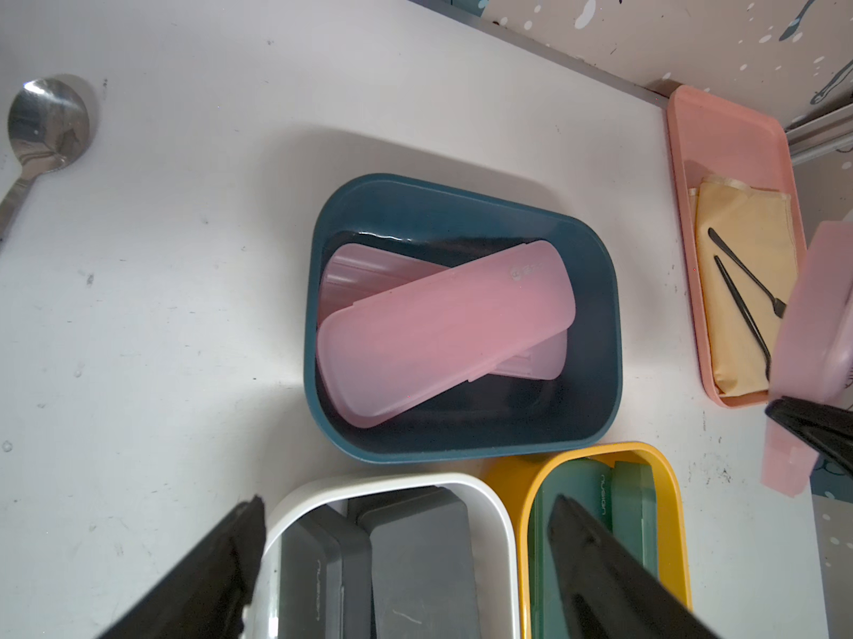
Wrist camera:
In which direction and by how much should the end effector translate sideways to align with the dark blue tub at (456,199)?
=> right by 34 mm
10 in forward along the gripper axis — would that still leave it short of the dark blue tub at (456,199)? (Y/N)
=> N
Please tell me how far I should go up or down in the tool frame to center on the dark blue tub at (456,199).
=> up by 40 mm
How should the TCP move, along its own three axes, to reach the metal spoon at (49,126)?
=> left by 204 mm, then up by 84 mm, then forward by 164 mm
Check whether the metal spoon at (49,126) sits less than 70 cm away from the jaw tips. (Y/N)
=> Y
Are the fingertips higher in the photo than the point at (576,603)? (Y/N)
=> Y
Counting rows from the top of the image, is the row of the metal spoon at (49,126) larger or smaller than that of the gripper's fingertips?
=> smaller
